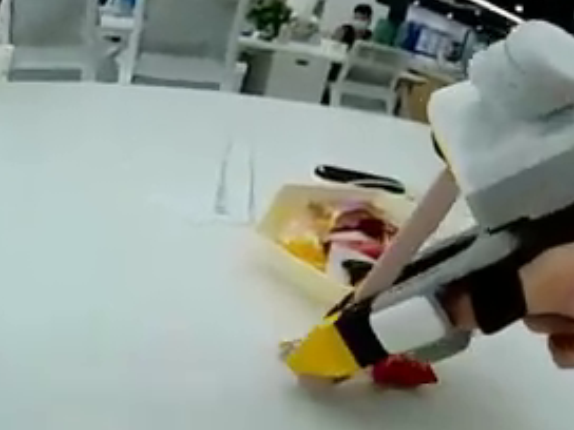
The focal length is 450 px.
- Which is farther from the spot the photo was taken from, pixel (273, 180) or pixel (288, 224)?
- pixel (273, 180)
- Which is farther from the spot the photo was taken from, pixel (366, 116) or pixel (389, 393)?
- pixel (366, 116)
- Which is farther from the spot the photo was taken from, pixel (332, 95) or pixel (108, 365)?
- pixel (332, 95)
- Tell me how far into the scene pixel (427, 17) sits, measured from the camera.
- 5.181 meters
- Roughly how far is pixel (427, 17) from pixel (273, 180) in the actual scene?
- 5.554 meters
